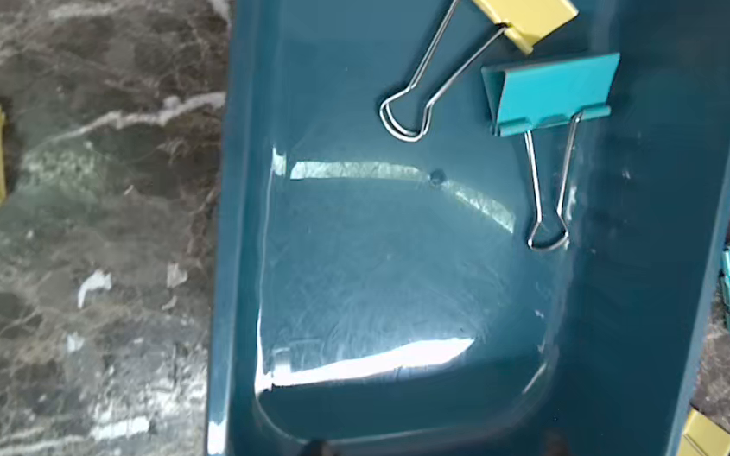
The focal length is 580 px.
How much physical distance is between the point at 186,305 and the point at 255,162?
0.055 meters

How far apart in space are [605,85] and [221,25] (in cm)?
14.5

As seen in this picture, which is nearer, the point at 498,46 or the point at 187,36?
the point at 187,36

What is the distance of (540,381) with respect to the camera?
26.4 centimetres

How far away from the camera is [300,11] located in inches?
7.51

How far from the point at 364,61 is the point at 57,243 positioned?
113mm

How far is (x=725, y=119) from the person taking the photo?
0.584 ft

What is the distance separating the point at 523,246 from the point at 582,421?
7.3 cm

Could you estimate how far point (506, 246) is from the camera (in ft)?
0.794

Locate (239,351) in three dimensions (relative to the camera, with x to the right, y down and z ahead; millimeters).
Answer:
(-42, 38, 217)

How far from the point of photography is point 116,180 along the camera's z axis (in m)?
0.200

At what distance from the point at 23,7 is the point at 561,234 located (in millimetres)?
208

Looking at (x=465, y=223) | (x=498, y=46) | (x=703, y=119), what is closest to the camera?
(x=703, y=119)

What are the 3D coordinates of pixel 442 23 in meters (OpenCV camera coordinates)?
(0.029, -0.070, 0.203)

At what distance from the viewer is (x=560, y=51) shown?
0.219m

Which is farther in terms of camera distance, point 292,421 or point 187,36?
point 292,421

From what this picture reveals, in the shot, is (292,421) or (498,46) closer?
(498,46)

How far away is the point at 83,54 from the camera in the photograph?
18.5 centimetres

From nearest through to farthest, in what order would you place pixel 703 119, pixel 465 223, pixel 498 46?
pixel 703 119 < pixel 498 46 < pixel 465 223

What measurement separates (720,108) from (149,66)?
7.42 inches

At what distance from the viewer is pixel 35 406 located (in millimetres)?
216

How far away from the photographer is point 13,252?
19.9 cm

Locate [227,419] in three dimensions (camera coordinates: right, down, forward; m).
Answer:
(-0.033, 0.044, 0.160)
